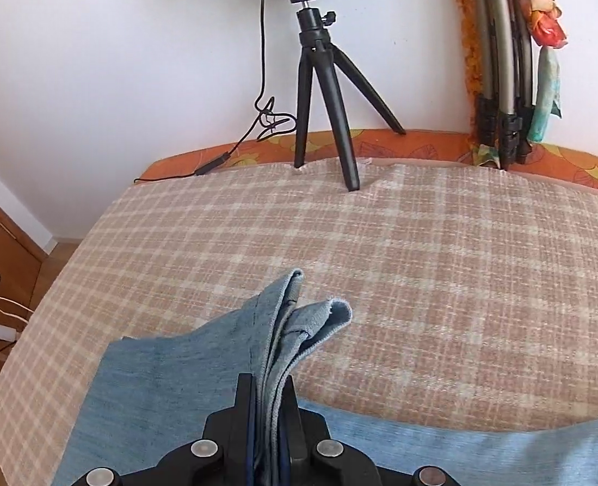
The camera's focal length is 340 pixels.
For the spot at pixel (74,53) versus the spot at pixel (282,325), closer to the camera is the spot at pixel (282,325).
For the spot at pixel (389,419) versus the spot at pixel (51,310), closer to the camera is the spot at pixel (389,419).
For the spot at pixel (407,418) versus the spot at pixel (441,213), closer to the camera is the spot at pixel (407,418).
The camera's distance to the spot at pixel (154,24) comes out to 15.9 in.
